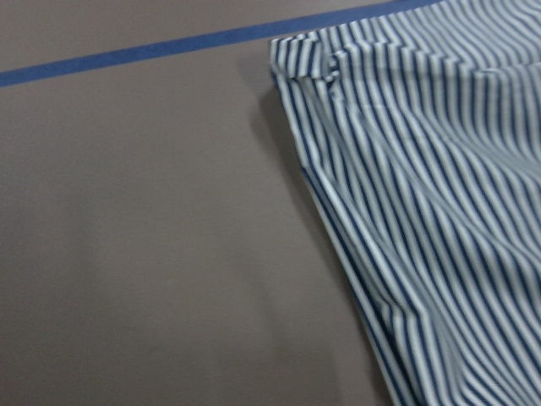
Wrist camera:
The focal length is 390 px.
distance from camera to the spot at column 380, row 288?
19.8 centimetres
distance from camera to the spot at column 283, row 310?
20.3 centimetres
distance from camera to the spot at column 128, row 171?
22.2 centimetres
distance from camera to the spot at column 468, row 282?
19.8 centimetres
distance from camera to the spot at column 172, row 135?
22.8 centimetres
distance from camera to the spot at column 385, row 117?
22.3 centimetres
